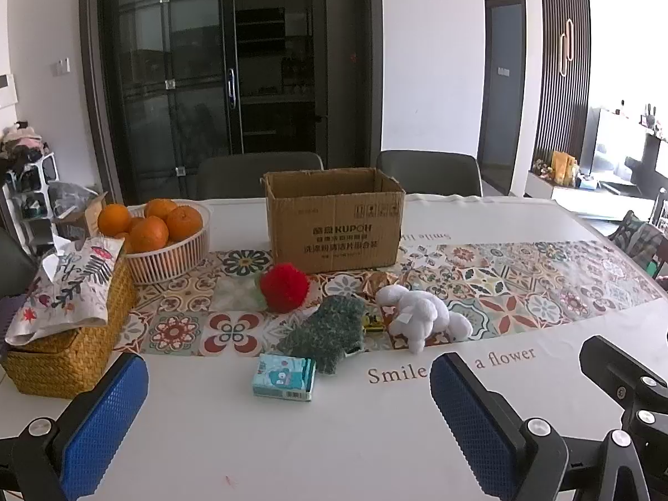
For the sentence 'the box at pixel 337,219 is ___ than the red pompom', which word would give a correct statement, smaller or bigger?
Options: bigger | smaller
bigger
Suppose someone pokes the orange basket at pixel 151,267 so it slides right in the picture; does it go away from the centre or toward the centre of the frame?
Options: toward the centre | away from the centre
toward the centre
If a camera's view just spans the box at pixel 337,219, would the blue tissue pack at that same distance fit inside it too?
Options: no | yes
yes
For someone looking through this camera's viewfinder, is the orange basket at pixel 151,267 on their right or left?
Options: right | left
left
